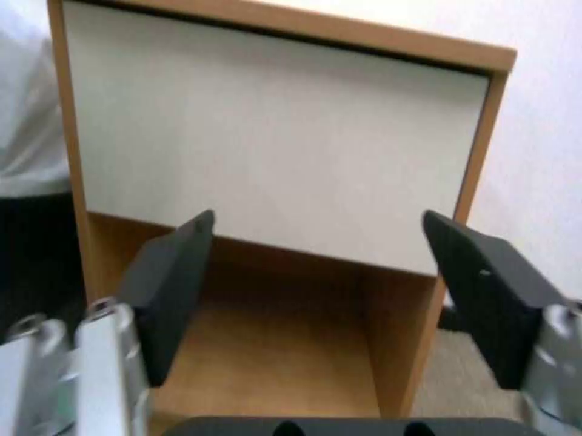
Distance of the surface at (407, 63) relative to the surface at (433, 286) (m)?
0.175 metres

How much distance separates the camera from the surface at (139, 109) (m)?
0.263 metres

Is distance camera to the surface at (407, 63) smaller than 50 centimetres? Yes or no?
Yes

